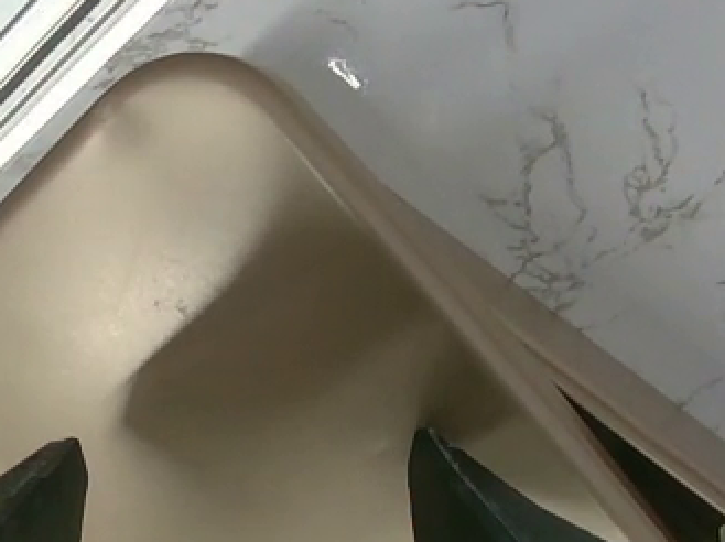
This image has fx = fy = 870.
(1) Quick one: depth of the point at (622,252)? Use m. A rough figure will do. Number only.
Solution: 0.21
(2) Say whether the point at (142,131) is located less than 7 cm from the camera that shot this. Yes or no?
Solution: no
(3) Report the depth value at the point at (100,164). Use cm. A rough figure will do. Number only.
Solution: 15
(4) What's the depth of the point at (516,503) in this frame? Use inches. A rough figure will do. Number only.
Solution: 4
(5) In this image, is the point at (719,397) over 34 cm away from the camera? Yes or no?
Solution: no
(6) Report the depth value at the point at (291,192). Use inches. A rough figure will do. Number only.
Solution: 6
